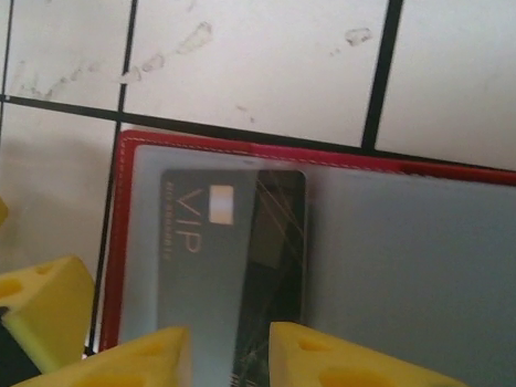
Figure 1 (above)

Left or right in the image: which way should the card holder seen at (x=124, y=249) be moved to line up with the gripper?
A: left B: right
B
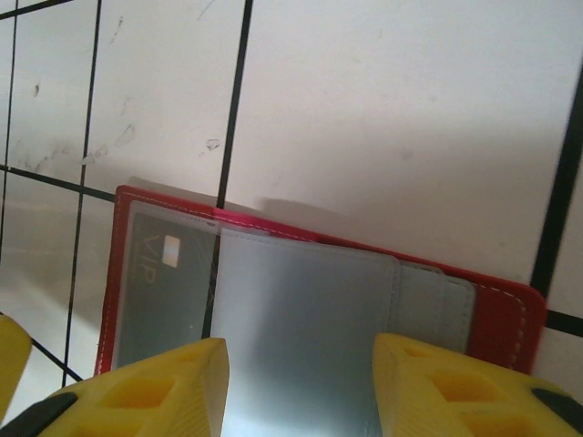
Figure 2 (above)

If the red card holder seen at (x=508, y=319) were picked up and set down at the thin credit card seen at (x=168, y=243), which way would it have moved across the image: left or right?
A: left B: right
A
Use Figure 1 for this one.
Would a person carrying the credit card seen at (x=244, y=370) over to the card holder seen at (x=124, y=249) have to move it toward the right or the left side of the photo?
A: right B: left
B
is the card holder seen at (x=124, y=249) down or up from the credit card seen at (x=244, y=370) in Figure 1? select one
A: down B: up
B
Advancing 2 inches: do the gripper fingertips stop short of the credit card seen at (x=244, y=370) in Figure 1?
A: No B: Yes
A
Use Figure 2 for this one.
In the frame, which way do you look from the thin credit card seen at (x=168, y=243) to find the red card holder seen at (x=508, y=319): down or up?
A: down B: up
A
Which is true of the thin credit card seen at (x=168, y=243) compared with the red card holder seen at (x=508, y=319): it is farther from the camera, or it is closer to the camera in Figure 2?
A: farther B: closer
A
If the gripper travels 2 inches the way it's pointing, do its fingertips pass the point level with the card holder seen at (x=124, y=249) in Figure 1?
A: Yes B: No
B
